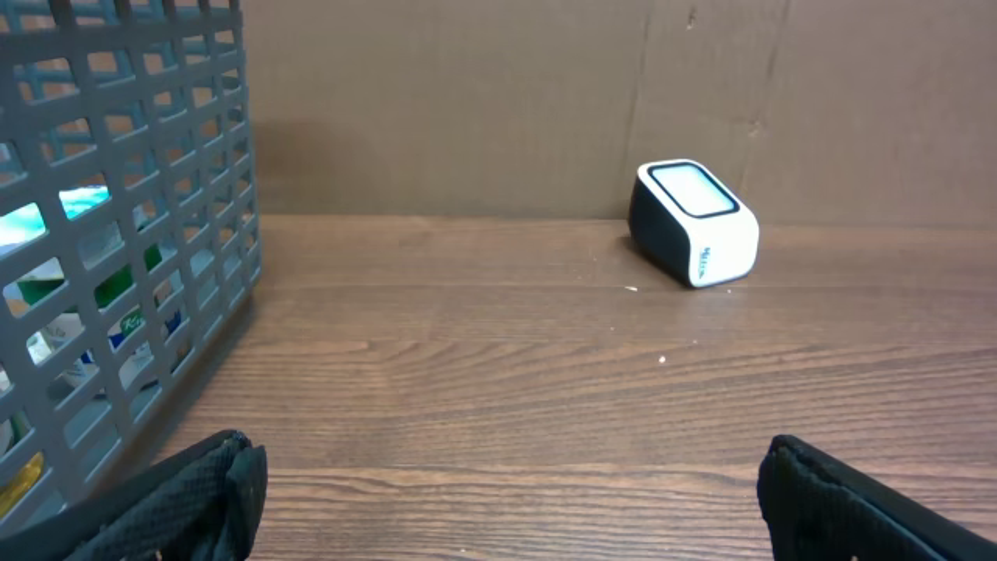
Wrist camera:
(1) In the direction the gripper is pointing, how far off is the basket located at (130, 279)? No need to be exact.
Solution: About 6 in.
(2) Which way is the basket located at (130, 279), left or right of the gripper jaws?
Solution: Left.
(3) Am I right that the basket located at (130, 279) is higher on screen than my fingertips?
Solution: Yes.
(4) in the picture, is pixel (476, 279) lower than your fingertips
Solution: No.
